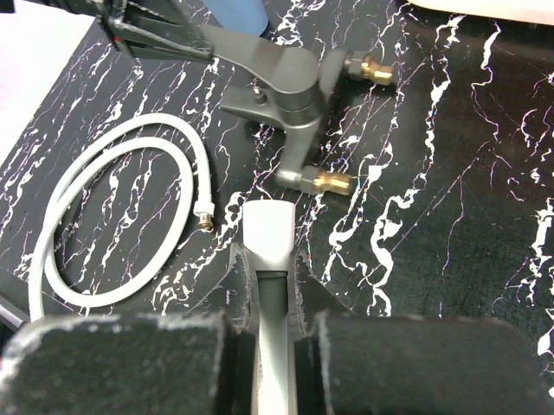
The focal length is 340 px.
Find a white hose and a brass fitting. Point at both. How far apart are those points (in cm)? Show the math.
White hose: pixel (74, 181), depth ≈ 52.6 cm
Brass fitting: pixel (333, 181), depth ≈ 32.1 cm
Gap in the image plane ≈ 37.4 cm
Depth gap = 52.6 - 32.1 = 20.5 cm
Total distance = sqrt(gap in the image plane^2 + depth gap^2) = sqrt(37.4^2 + 20.5^2) = 42.6 cm
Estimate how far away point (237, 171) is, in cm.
40.8
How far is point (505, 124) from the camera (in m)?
0.309
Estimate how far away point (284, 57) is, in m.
0.312
